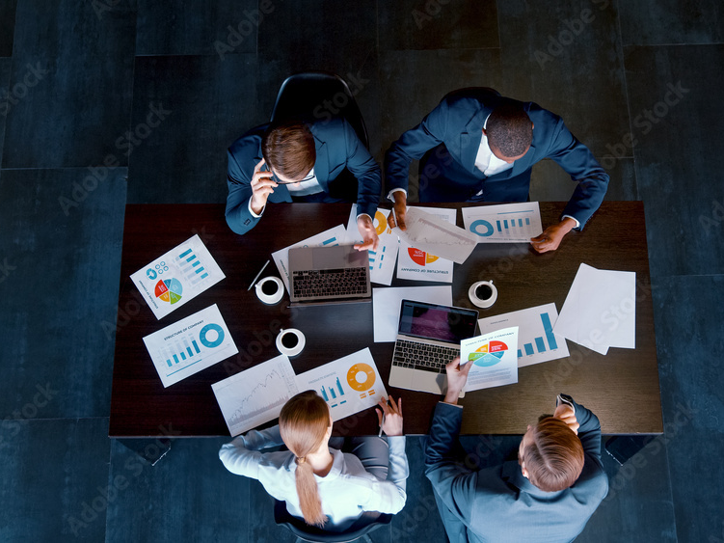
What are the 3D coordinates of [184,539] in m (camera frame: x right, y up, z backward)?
(-0.85, -1.28, -2.56)

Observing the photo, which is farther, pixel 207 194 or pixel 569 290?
pixel 207 194

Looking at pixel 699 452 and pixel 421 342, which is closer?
pixel 421 342

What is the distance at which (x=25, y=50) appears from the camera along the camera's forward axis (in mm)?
3120

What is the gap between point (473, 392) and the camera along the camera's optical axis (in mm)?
1843

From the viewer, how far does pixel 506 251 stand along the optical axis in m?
1.99

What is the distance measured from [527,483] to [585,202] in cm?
104

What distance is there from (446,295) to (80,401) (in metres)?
1.97

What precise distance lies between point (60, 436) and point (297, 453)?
5.47ft

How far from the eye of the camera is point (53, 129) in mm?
3016

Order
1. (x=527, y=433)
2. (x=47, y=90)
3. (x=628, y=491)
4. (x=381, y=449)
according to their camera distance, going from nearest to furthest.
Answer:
(x=527, y=433) → (x=381, y=449) → (x=628, y=491) → (x=47, y=90)

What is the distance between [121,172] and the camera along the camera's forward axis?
9.65 ft

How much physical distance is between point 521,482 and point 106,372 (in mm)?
2103

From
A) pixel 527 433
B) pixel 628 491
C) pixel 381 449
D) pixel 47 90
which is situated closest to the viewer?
pixel 527 433

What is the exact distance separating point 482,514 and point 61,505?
207 centimetres

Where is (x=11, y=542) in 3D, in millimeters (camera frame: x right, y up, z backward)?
(-1687, -1304, -2581)

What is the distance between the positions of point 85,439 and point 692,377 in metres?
3.06

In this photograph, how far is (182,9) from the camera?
314 cm

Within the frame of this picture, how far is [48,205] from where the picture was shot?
9.56 feet

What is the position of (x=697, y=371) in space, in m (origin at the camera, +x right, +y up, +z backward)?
(1.69, -0.51, -2.67)

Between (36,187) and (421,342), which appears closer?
(421,342)

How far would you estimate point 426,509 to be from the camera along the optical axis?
2.55m

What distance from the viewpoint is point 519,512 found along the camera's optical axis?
5.50ft
